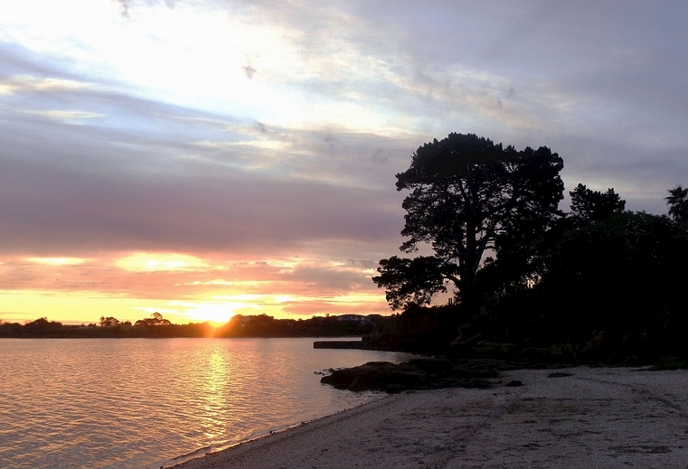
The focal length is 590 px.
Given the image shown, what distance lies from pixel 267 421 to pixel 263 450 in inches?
311

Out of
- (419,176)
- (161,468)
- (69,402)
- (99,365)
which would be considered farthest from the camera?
(99,365)

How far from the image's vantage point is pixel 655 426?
42.3 feet

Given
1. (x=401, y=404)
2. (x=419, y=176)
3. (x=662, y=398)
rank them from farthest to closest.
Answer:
(x=419, y=176)
(x=401, y=404)
(x=662, y=398)

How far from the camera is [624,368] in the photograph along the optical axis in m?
28.8

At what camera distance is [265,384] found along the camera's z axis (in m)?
38.0

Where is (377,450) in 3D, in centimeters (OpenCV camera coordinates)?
(72, 473, 1283)

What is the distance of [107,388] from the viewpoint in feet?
115

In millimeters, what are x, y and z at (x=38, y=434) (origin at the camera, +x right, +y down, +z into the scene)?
(-10404, 6809, 19239)

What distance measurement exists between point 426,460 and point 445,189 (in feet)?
121

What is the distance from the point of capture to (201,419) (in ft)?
75.3

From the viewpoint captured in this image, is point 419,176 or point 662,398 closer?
point 662,398

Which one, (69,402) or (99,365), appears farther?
(99,365)

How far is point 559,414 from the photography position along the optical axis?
52.1 feet

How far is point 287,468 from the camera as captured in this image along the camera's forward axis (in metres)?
12.0

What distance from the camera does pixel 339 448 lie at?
13733 millimetres

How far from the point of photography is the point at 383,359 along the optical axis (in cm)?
5847

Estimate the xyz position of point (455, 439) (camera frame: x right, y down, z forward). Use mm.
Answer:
(2477, 4603, 13251)

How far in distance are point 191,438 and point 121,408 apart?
8.38 m

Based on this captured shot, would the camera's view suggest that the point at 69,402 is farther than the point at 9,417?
Yes

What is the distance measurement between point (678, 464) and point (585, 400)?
8892 millimetres

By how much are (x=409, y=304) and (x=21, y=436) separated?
32.1m

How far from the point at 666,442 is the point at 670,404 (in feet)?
17.5
